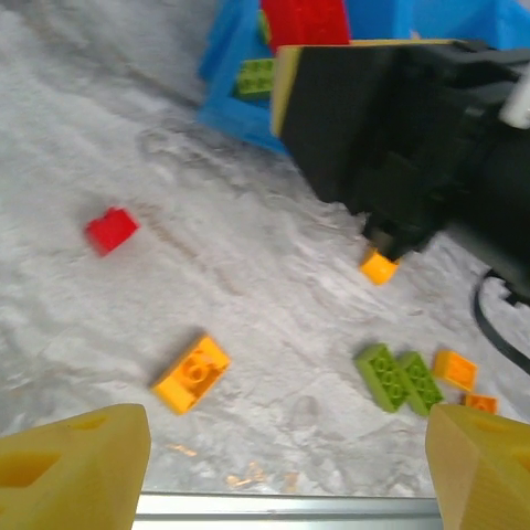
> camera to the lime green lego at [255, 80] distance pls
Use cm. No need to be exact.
About 40 cm from the camera.
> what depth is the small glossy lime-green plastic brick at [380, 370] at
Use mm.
It's roughly 431 mm from the lens.
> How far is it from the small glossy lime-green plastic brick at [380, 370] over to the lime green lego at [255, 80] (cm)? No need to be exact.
They're about 31 cm apart.
